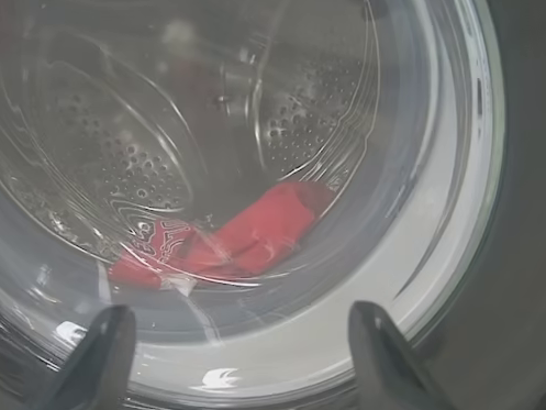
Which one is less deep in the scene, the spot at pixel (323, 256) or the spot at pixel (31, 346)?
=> the spot at pixel (31, 346)
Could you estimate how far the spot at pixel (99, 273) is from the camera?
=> approximately 39.7 cm
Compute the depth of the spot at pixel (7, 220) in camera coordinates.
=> approximately 35.3 cm
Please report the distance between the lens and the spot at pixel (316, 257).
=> approximately 39.1 cm
